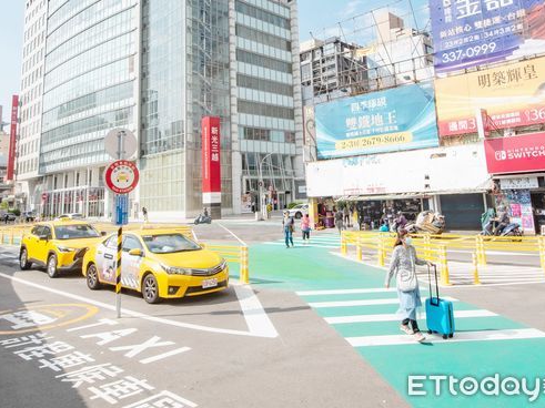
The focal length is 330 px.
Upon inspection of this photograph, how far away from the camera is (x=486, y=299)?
770 centimetres

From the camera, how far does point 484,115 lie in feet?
71.3

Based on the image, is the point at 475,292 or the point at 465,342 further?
the point at 475,292

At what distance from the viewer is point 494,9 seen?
22.7 metres

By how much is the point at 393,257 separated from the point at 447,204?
70.5 feet

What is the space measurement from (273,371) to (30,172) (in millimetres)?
90136

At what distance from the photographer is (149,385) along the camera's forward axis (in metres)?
4.17

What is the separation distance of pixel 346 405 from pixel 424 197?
23.5 meters

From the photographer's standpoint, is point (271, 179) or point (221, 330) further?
point (271, 179)

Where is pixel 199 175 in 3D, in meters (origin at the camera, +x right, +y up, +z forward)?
(-10.66, 4.13, 48.14)

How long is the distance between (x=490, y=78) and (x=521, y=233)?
1086 centimetres

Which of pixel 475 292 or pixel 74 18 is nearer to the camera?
pixel 475 292

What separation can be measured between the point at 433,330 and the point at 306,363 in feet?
8.12

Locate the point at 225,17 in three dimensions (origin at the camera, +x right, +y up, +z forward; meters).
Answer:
(-7.54, 30.32, 53.50)

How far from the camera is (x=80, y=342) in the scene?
5795mm

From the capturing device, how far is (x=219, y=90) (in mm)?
51540

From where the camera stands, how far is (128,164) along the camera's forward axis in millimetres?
7481

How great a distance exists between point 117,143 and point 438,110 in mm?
23250

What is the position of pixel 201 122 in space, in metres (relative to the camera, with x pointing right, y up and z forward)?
(-10.43, 12.00, 48.57)

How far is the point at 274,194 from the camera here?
175 ft

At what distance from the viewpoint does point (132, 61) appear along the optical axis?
54.2 metres

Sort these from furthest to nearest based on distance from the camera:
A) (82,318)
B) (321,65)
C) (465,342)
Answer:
1. (321,65)
2. (82,318)
3. (465,342)

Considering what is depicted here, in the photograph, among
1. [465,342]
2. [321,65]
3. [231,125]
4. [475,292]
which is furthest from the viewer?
[321,65]
